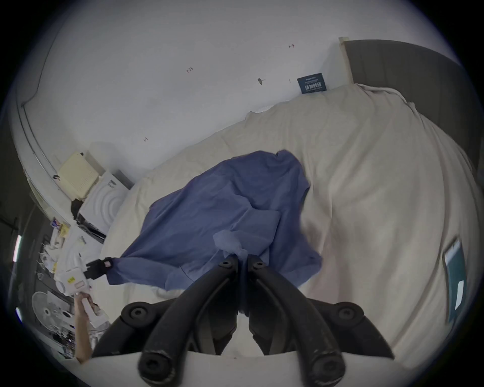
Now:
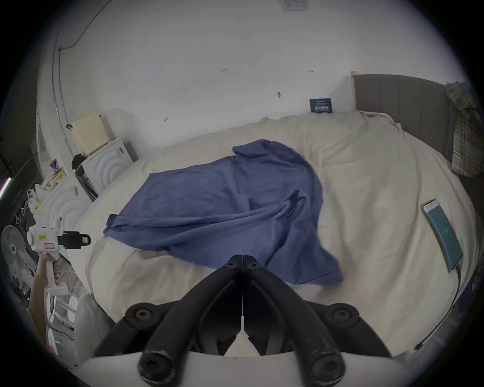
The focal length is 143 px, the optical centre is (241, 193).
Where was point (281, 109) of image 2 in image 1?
[266, 97]
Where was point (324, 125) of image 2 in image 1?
[324, 116]
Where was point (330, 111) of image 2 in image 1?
[324, 88]
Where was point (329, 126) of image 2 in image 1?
[331, 117]
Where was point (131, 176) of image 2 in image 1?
[128, 216]
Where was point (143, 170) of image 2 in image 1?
[137, 208]
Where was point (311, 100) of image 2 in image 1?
[299, 80]
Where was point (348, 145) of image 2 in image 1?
[364, 157]
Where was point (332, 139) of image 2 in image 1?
[342, 147]
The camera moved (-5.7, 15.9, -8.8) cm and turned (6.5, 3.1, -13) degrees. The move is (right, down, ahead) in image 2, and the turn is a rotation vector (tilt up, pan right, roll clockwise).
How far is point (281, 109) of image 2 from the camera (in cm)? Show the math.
In image 1: (266, 97)
Lens distortion: too large to triangulate
Depth ≈ 91.9 cm
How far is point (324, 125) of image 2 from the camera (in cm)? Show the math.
In image 1: (324, 116)
Lens distortion: too large to triangulate
Depth ≈ 54.2 cm
